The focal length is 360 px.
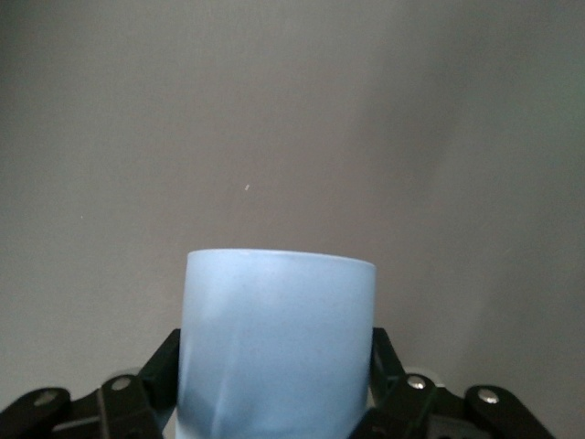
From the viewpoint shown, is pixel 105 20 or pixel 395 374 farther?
pixel 105 20

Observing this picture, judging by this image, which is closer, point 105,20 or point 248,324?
point 248,324

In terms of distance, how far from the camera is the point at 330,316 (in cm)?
11.2

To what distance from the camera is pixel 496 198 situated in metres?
0.447

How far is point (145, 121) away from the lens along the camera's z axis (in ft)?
1.370

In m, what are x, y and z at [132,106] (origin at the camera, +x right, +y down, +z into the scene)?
(-0.191, -0.135, 0.415)

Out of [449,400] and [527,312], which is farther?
[527,312]

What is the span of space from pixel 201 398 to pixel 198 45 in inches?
15.82

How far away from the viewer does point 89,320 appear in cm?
45.1

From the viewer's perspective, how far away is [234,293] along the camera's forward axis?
0.361 ft

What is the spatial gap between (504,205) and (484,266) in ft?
0.271

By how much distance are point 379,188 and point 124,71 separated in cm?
33.3

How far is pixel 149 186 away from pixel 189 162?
0.189ft

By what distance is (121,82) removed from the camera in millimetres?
410

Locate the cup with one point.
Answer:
(277,343)

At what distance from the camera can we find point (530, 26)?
418 mm

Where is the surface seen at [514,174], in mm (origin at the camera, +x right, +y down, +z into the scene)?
(277, -59, 443)

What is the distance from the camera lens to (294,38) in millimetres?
411
